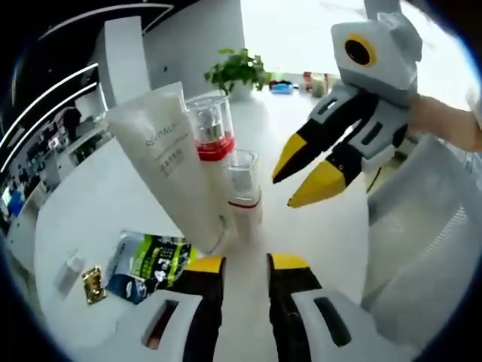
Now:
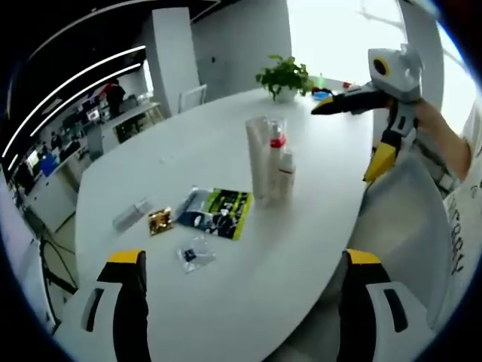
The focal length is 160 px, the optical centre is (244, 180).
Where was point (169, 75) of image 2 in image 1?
[121, 91]
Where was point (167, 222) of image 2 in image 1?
[99, 287]
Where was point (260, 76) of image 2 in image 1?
[209, 74]
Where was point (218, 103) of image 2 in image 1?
hidden
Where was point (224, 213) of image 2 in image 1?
[159, 278]
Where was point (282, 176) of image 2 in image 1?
[238, 212]
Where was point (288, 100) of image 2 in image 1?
[242, 97]
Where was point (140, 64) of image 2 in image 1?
[96, 83]
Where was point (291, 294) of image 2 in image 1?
out of view
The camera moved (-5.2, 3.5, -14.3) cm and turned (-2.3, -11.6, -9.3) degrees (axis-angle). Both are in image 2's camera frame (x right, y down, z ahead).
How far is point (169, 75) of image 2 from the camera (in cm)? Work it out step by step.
Same point in image 1: (121, 91)
Lens distortion: too large to triangulate
Estimated depth ≈ 213.4 cm
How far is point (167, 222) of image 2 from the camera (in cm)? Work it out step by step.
Same point in image 1: (99, 287)
Lens distortion: too large to triangulate
Estimated depth ≈ 32.2 cm
